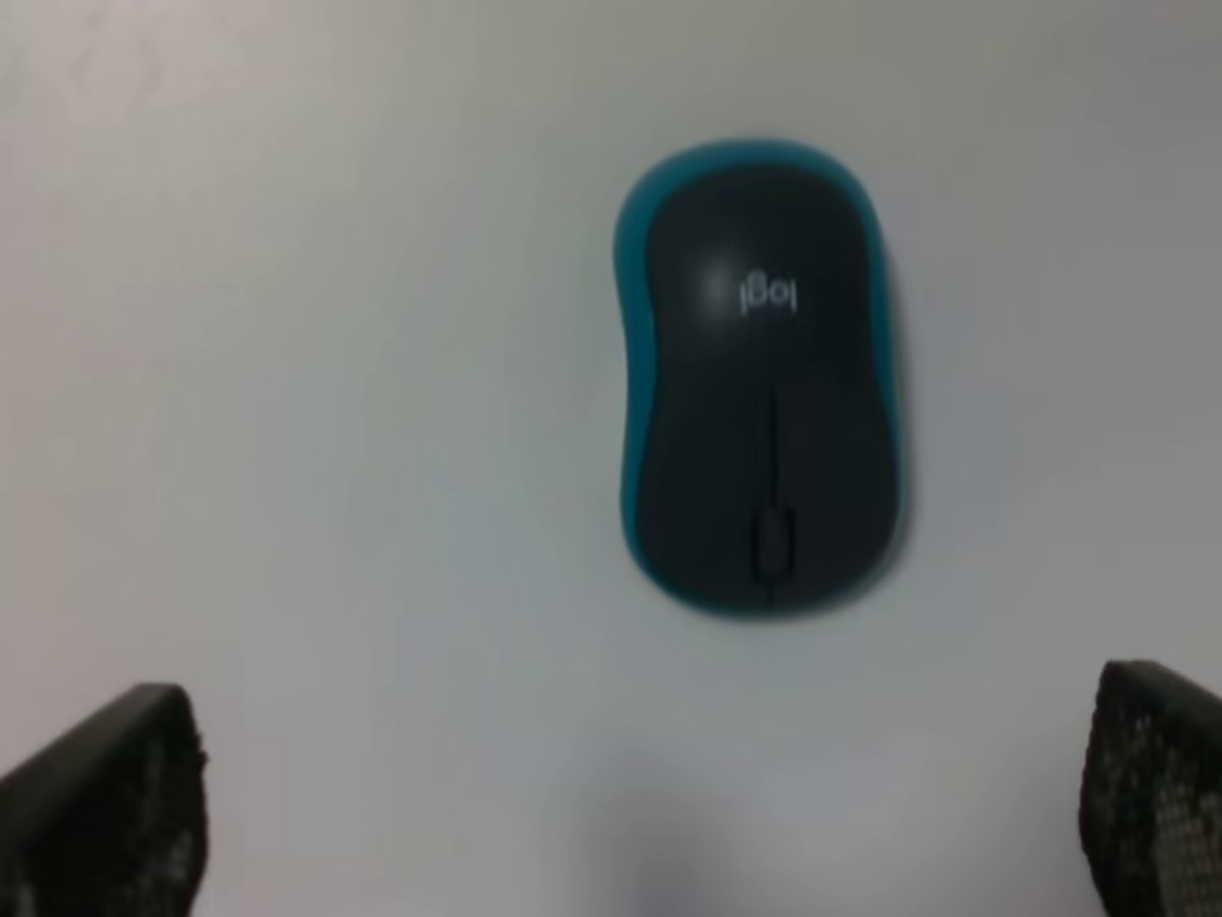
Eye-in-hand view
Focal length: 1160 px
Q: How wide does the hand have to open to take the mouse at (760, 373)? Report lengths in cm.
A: 5.5 cm
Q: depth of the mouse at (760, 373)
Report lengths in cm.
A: 21.4 cm
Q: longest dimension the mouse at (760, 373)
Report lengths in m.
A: 0.094 m
